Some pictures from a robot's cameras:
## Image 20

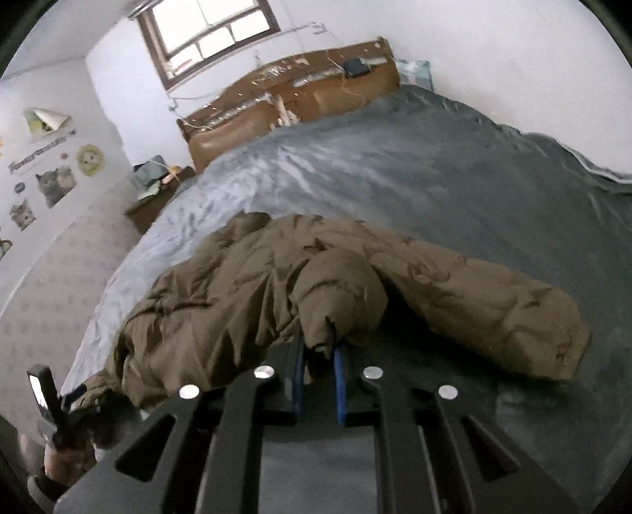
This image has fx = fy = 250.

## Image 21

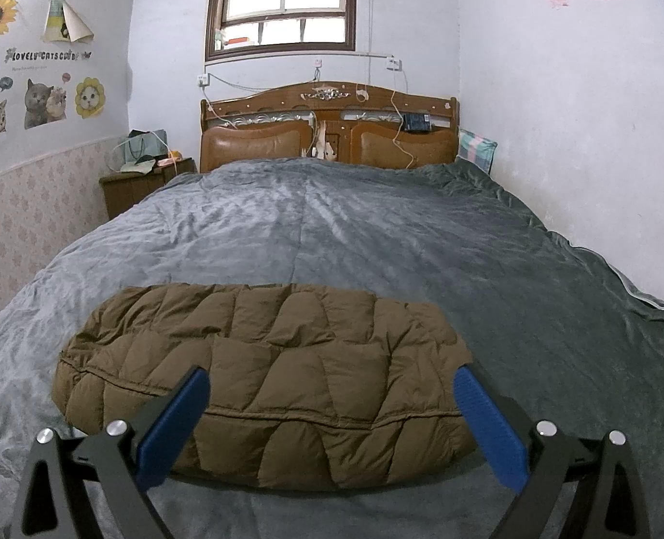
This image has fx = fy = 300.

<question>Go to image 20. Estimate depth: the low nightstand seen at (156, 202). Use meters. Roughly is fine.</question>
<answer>1.7</answer>
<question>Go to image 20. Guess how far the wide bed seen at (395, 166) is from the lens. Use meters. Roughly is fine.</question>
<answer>0.7</answer>
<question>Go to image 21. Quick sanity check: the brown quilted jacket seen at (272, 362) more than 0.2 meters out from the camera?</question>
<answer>Yes.</answer>
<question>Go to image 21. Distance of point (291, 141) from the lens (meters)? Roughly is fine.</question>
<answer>1.8</answer>
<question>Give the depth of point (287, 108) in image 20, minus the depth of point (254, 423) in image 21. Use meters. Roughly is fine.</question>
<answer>1.3</answer>
